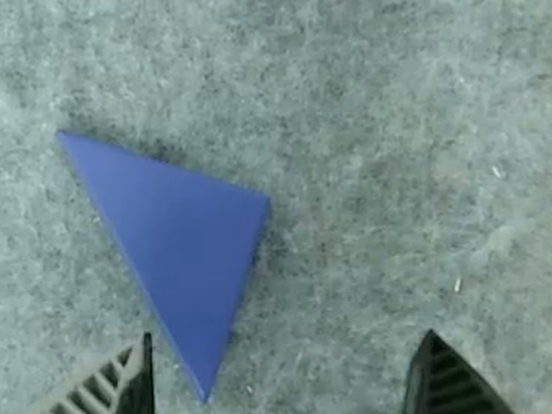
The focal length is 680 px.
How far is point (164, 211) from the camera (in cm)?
14.5
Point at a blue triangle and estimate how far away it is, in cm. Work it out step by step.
Location: (173, 240)
Endpoints: (131, 267), (264, 194)
Size in pixels = √((264 - 131)² + (267 - 194)²) = 152 px
Physical size ≈ 3.3 cm
Depth = focal length × physical size / size in pixels = 680 × 3.3 / 152 = 14.8 cm
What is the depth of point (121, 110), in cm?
15.4
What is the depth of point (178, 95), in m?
0.155
